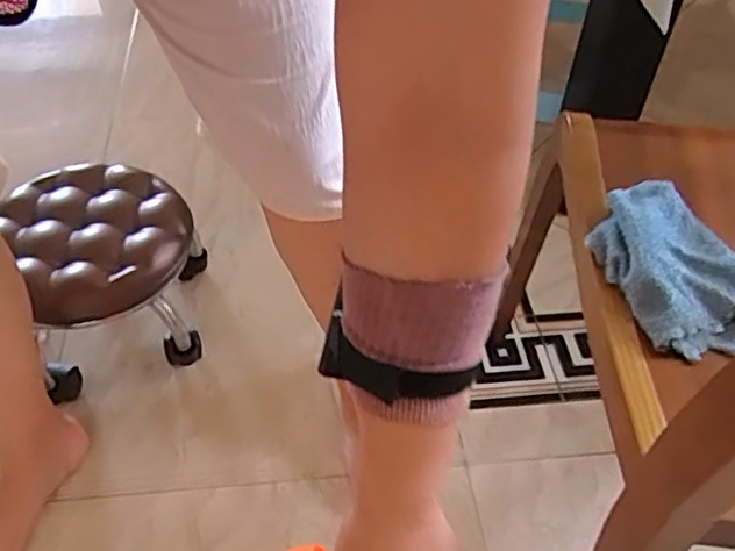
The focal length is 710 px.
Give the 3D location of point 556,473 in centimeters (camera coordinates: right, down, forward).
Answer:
(23.3, 24.5, 87.9)

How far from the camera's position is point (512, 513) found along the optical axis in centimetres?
84.4

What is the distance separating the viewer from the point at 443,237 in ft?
1.07

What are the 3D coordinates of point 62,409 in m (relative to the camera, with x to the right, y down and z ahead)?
(-0.389, 0.171, 0.887)

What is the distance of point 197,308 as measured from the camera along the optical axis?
1034 mm

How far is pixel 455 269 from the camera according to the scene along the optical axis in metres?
0.33

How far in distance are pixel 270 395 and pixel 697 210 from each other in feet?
1.86

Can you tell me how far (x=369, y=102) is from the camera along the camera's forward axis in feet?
1.05

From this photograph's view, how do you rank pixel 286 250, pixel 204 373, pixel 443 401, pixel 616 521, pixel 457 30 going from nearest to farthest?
pixel 457 30 < pixel 443 401 < pixel 616 521 < pixel 286 250 < pixel 204 373

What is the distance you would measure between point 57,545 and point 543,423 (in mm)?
610

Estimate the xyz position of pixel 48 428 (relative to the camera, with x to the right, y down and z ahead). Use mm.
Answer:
(-374, 179, 816)

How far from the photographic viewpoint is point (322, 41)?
56.5 centimetres

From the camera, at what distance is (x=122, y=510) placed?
2.743 ft

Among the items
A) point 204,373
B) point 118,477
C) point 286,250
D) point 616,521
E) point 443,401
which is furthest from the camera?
point 204,373

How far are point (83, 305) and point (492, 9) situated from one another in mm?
718

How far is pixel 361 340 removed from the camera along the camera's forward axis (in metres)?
0.37

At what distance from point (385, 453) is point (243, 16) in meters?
0.34

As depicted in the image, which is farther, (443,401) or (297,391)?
(297,391)

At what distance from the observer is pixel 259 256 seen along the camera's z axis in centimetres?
108.2

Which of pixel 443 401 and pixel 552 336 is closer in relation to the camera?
pixel 443 401

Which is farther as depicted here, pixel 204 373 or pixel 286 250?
pixel 204 373

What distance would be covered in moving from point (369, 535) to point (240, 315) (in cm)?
65.5

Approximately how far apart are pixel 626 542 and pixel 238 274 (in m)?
0.73
